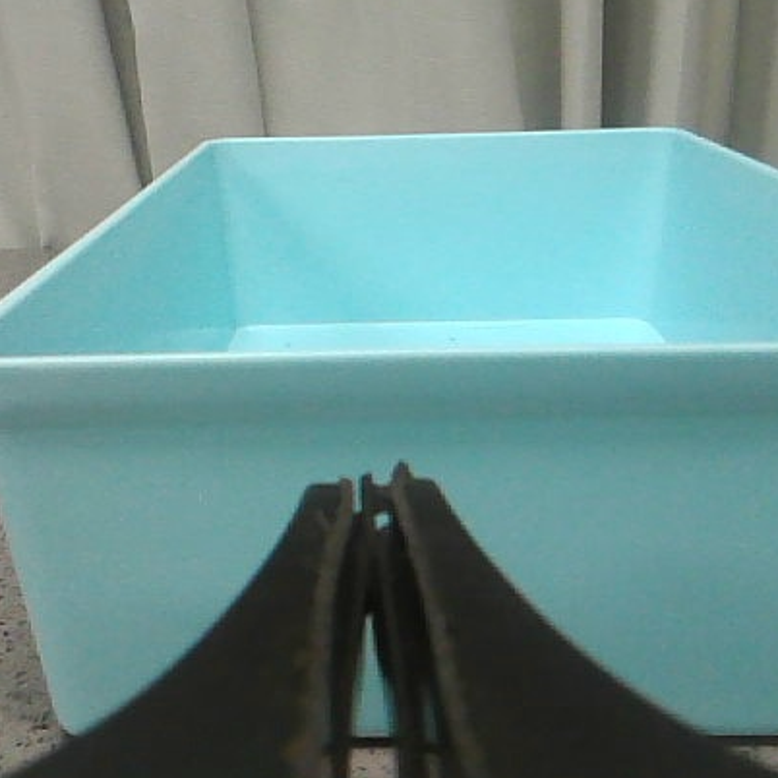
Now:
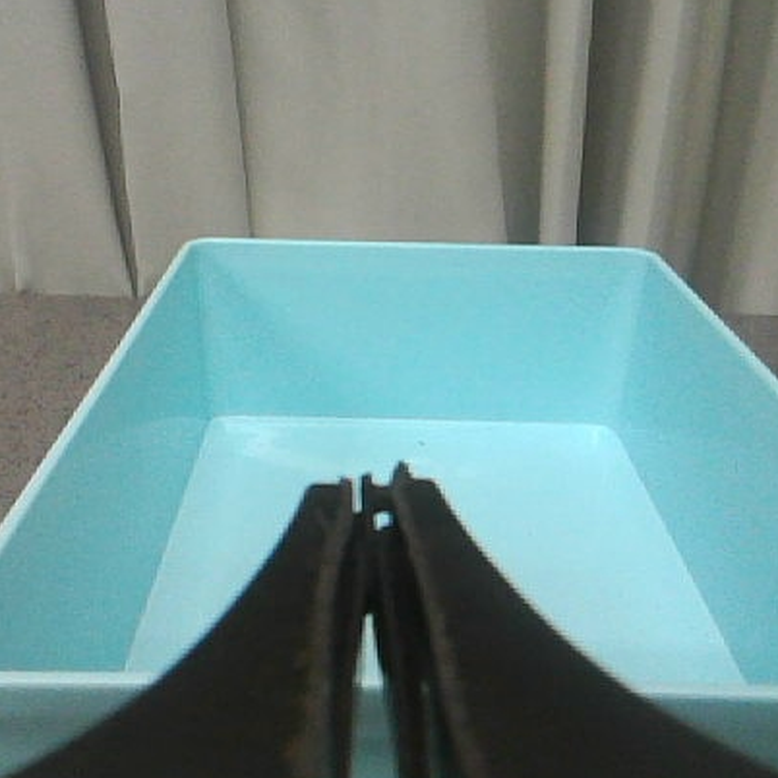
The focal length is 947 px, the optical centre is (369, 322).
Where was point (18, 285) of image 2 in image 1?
[42, 240]
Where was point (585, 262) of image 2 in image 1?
[609, 144]
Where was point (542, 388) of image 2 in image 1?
[572, 282]
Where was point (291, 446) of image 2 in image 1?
[318, 345]
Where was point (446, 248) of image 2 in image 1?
[466, 138]
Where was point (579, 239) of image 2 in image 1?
hidden
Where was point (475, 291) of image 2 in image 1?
[498, 182]
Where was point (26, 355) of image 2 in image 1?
hidden
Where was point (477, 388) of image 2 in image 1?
[504, 285]
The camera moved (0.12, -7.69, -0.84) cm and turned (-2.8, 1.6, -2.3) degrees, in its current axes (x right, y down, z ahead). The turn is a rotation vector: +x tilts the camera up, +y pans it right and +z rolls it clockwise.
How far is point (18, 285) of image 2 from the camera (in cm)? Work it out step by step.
In image 1: (42, 240)
Lens distortion: small
Without the rotation = (42, 240) rotated by (2.8, -1.6, 2.3) degrees = (15, 178)
Parallax in y = 178 − 285 = -107 px
Pixels from centre = 178 − 322 = -144 px
Depth = (focal length × move down − pixels from centre × move ahead) ÷ parallax = (947 × (-7.69) − (-144) × (-0.84)) ÷ (-107) = (-7282.43 − 120.96) ÷ (-107) = -7403.39 ÷ (-107) = 69.2 cm
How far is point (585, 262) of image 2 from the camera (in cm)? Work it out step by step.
In image 1: (609, 144)
Lens distortion: small
Without the rotation = (609, 144) rotated by (2.8, -1.6, 2.3) degrees = (591, 106)
Parallax in y = 106 − 262 = -156 px
Pixels from centre = 106 − 322 = -216 px
Depth = (focal length × move down − pixels from centre × move ahead) ÷ parallax = (947 × (-7.69) − (-216) × (-0.84)) ÷ (-156) = (-7282.43 − 181.44) ÷ (-156) = -7463.87 ÷ (-156) = 47.8 cm
